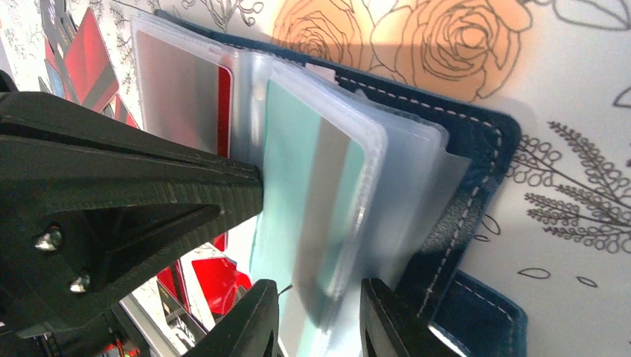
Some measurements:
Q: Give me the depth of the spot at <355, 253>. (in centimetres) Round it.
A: About 8cm.
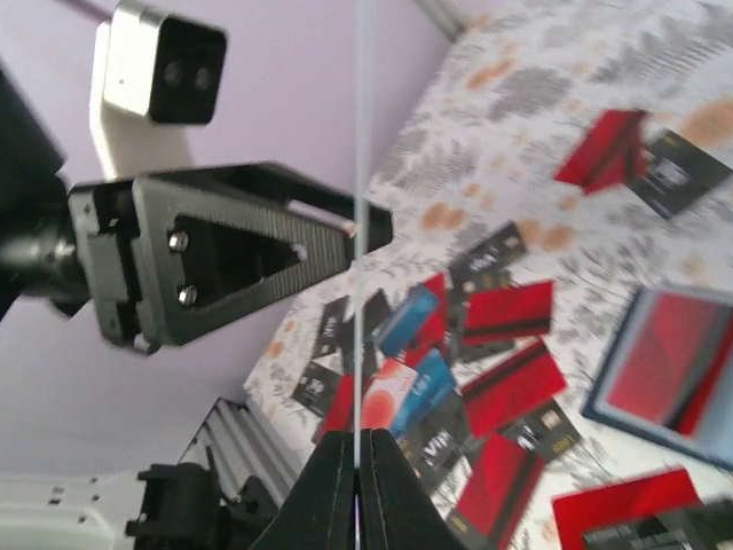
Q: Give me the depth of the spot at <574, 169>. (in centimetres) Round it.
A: About 47cm.
